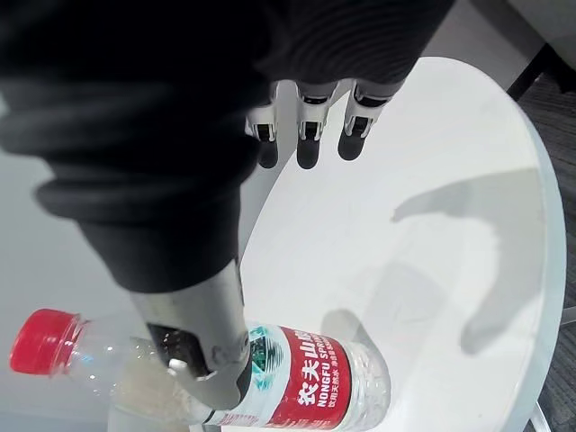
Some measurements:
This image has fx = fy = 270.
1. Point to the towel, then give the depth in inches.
No towel in view, so I can't say.
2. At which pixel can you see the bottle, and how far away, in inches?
(297, 387), 6.3 inches
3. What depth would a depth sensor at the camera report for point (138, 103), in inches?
Its depth is about 1.7 inches.
